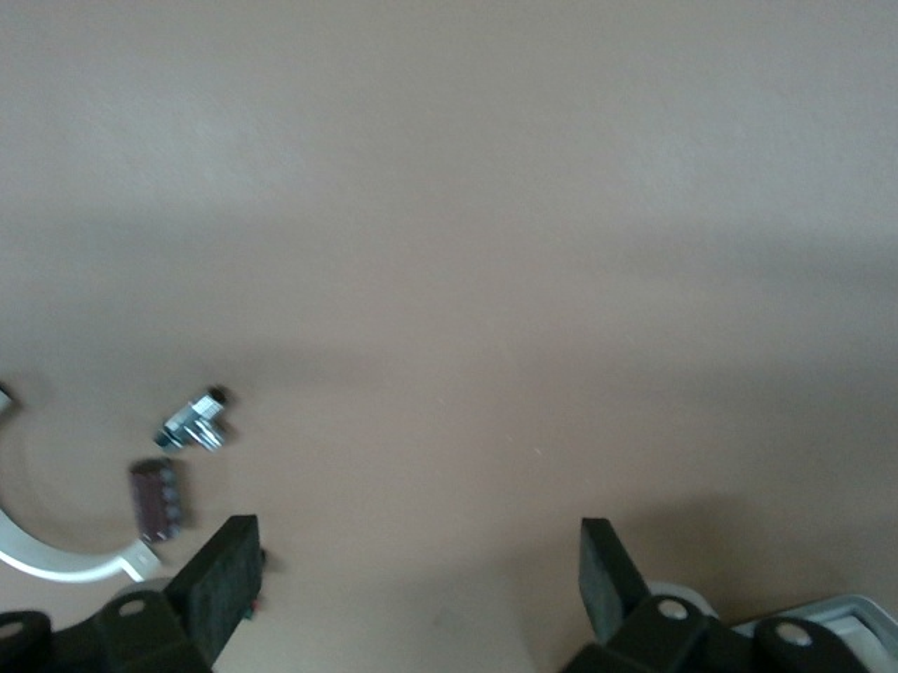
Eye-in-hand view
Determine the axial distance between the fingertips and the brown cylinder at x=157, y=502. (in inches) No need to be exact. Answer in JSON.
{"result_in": 10}

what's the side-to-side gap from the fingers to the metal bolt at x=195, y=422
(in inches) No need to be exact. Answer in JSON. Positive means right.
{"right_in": -7}

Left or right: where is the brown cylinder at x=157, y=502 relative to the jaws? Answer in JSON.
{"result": "left"}

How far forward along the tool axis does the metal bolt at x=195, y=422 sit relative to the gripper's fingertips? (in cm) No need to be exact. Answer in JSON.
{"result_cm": 24}

